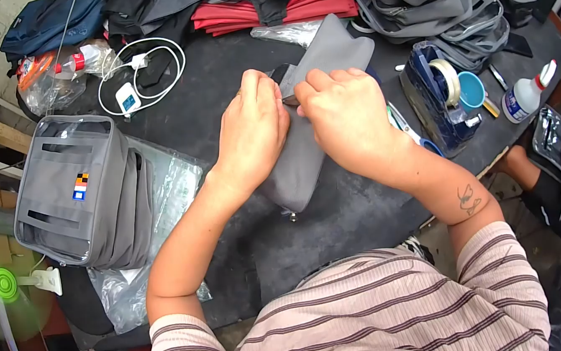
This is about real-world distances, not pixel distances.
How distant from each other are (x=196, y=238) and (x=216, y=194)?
5.7cm

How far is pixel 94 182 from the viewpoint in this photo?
34.3 centimetres

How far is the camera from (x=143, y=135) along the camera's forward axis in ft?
1.916

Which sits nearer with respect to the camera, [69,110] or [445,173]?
[445,173]

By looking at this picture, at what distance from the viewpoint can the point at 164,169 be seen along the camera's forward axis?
538mm

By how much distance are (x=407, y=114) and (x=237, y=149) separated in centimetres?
39.7

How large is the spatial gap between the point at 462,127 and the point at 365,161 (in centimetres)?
29.0

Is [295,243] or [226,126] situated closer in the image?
[226,126]

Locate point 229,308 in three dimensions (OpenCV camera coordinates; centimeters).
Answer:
(-9.5, 26.8, 45.9)

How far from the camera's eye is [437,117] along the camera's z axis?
0.414 meters

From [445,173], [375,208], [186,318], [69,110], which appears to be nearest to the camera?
[445,173]

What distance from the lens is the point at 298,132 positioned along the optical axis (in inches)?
11.46

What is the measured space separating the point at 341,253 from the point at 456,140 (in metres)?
0.297

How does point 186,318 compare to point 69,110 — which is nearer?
point 186,318

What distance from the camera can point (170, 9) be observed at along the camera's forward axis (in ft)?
1.687

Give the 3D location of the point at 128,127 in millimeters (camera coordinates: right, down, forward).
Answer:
(-414, -126, 607)

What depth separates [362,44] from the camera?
29.3 centimetres

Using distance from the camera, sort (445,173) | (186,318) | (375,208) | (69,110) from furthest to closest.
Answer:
(69,110) → (375,208) → (186,318) → (445,173)

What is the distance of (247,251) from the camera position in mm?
484

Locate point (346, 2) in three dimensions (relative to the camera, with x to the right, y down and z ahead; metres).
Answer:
(0.157, -0.375, 0.465)

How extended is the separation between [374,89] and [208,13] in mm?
509

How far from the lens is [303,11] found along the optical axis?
50.4 cm

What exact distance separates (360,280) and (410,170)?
141mm
